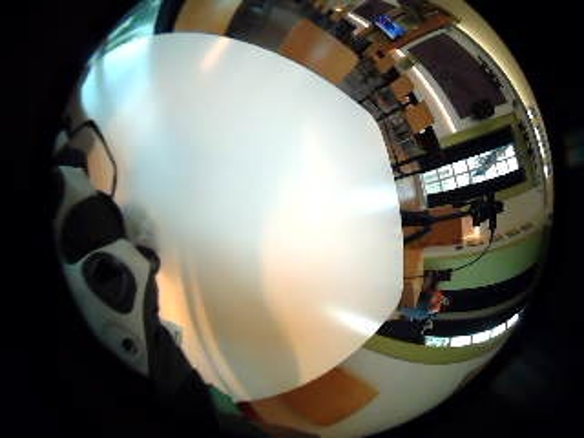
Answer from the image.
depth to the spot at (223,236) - 14 centimeters.
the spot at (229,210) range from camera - 15 centimeters.
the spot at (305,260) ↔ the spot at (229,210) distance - 13 centimeters.
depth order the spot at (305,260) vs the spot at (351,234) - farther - The spot at (351,234).
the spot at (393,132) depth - 224 centimeters.
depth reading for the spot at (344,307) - 22 centimeters.
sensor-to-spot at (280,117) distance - 20 centimeters.
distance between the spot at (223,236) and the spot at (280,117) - 20 centimeters.
